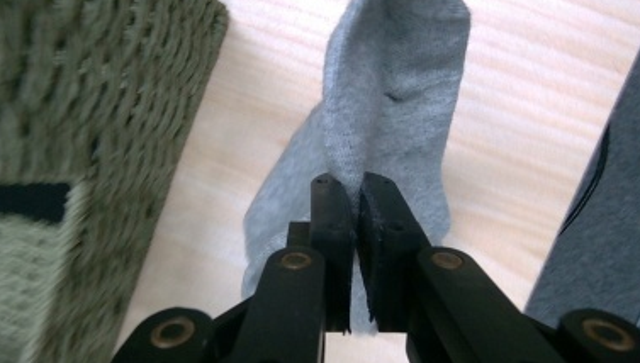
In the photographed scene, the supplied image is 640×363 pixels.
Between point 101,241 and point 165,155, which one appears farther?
point 165,155

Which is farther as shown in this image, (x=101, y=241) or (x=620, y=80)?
(x=620, y=80)

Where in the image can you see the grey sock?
(391, 104)

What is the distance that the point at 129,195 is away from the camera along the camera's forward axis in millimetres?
156

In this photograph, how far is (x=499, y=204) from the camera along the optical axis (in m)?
0.18

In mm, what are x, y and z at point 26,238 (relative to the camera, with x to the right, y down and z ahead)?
(-161, 31, 199)

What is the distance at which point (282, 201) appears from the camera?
0.600ft

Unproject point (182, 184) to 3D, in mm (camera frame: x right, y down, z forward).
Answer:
(-73, 1, 194)

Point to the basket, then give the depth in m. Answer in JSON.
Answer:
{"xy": [67, 104], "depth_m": 0.105}

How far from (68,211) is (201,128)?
80 millimetres

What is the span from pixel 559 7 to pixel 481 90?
0.05 metres

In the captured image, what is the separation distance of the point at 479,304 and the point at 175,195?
0.558ft

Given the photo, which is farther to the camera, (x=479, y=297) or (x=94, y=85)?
(x=94, y=85)

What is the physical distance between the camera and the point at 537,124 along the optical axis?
17.9 cm

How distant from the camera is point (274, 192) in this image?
0.605ft

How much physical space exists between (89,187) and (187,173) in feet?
0.22

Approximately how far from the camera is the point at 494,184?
0.18 meters

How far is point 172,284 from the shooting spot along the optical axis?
0.653 ft

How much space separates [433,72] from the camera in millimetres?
116
